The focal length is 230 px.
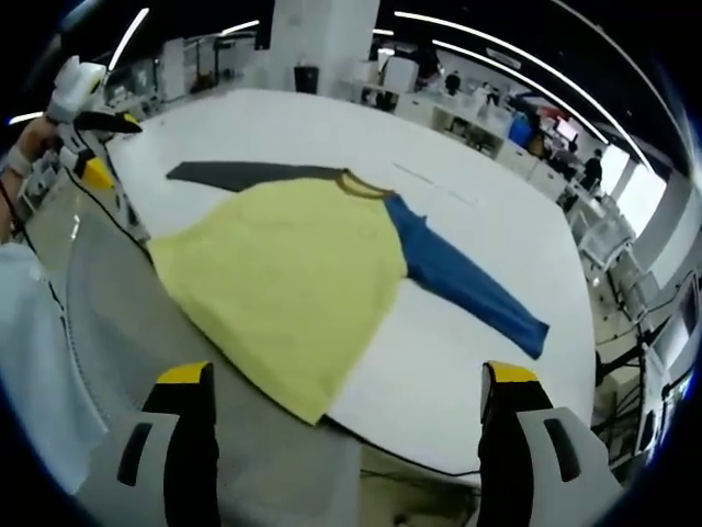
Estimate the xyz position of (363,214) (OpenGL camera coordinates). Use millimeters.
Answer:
(31, 91, -426)

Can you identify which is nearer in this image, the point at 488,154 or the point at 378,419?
the point at 378,419

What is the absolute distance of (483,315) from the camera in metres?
0.318

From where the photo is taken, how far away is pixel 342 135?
69.9cm

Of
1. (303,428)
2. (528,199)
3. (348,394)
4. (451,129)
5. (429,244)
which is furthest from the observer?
(451,129)

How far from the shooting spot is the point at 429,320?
0.306m

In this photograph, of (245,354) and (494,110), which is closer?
(245,354)

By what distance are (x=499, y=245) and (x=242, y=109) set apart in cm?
120.6

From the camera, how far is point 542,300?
36.1 centimetres

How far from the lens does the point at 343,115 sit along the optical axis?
34.71 inches

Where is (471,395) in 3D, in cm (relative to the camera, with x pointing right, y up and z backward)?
(16.2, -17.2, -23.6)

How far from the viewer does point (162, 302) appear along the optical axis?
0.254m

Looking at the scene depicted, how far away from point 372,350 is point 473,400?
0.156 m

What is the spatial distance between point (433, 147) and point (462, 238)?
0.542 meters

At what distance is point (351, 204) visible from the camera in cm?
43.9

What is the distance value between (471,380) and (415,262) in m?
0.200

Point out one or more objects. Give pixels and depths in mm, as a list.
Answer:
- yellow long-sleeved shirt (285, 275): 313 mm
- big white table (274, 122): 743 mm

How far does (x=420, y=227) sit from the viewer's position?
0.425 meters
